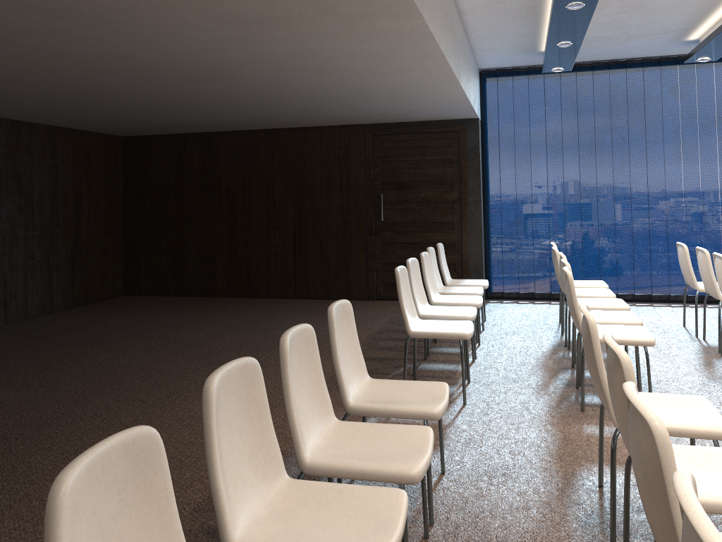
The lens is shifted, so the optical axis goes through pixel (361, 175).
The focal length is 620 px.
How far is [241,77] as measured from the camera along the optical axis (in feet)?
17.4

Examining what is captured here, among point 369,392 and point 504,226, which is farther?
point 504,226

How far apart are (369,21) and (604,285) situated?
4.11 metres

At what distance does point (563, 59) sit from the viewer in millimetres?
6934

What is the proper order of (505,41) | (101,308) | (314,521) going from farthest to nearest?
(101,308) > (505,41) > (314,521)

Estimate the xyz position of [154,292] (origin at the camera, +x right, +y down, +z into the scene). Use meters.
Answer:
(-3.14, 1.78, 9.40)

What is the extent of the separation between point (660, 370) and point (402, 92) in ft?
10.9

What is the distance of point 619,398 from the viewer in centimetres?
204

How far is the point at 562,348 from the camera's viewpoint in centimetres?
567

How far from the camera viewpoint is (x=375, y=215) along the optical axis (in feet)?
28.2

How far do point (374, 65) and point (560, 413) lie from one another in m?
2.83

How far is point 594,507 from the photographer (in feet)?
9.09

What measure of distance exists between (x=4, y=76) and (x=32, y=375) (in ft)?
8.10

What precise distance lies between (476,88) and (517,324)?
9.80 feet

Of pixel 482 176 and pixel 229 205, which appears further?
pixel 229 205

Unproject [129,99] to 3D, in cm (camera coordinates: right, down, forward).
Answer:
(-234, -77, 624)

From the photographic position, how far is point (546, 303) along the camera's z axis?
803 centimetres

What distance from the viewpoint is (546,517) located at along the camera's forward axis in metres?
2.69

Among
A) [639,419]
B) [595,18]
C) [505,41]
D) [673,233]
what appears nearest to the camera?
[639,419]

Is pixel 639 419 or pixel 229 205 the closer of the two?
pixel 639 419

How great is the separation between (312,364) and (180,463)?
4.39ft

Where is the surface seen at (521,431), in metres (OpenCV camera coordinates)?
(0.95, 1.52, 3.68)

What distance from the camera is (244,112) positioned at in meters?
7.33
